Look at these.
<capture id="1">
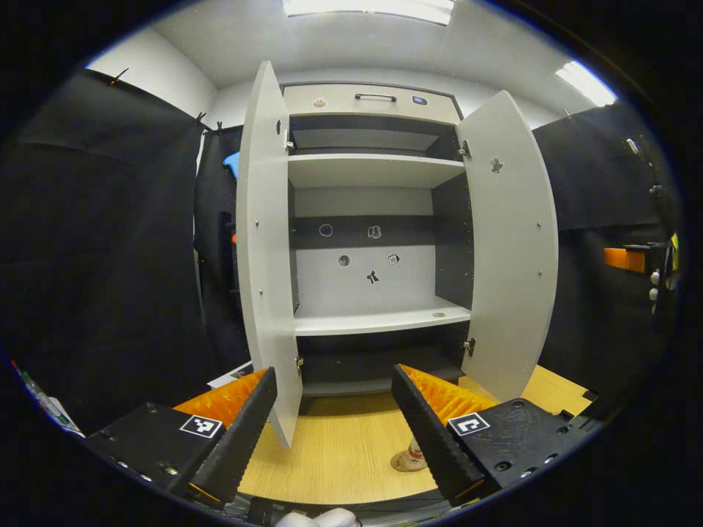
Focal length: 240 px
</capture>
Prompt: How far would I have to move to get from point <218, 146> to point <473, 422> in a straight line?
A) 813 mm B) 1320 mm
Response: B

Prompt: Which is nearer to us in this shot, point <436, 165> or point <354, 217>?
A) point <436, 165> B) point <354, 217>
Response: A

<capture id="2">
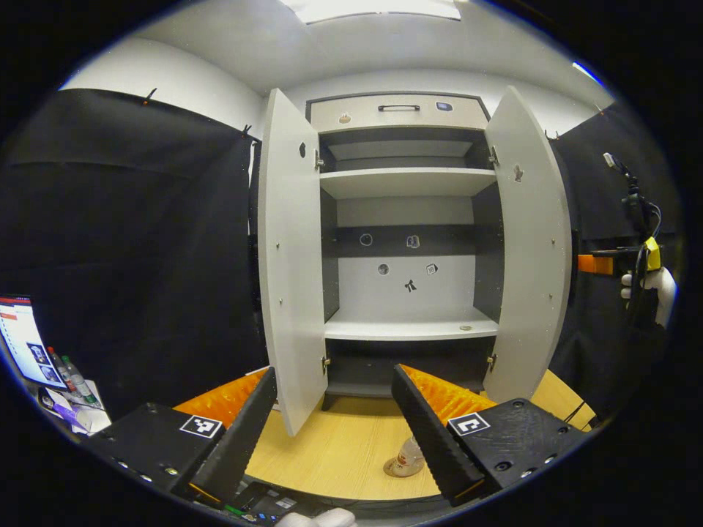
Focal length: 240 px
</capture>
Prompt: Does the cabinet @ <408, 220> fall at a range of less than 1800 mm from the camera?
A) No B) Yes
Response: B

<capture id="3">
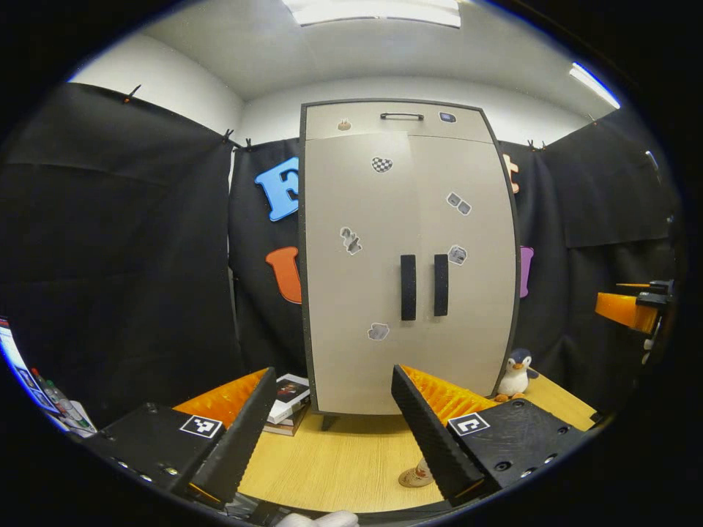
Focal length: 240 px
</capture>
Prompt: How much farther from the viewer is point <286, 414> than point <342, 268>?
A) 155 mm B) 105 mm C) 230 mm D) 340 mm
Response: B

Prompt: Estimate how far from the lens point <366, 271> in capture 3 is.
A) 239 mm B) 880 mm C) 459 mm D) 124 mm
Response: C

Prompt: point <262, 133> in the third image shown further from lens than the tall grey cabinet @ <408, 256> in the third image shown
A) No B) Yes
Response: B

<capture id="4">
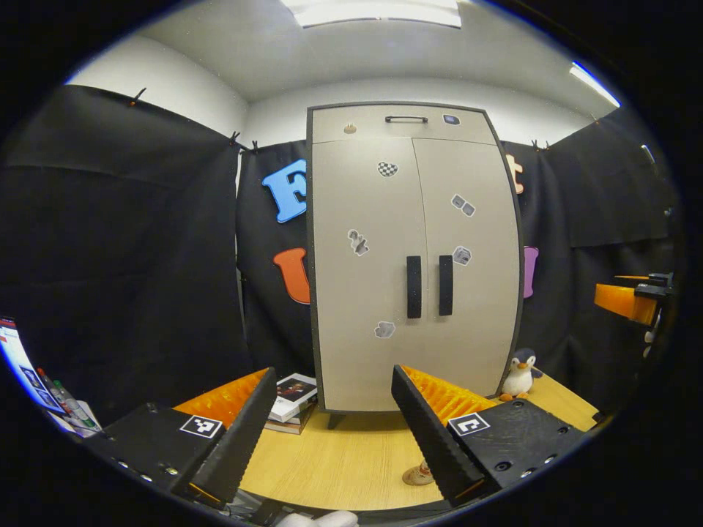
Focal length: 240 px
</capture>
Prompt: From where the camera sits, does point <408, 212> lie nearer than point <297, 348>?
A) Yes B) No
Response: A

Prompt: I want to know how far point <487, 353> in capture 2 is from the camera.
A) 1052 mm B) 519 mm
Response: B

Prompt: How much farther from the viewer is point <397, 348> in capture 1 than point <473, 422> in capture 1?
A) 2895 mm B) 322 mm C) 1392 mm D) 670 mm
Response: D

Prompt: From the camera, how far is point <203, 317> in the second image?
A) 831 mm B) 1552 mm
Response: A

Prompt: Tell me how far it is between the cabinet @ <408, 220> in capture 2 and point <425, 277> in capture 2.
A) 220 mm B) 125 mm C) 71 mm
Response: A

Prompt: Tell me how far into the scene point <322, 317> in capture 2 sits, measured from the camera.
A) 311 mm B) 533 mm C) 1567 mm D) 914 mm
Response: B

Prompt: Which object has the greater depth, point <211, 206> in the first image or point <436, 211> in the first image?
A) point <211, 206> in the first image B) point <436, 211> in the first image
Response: A

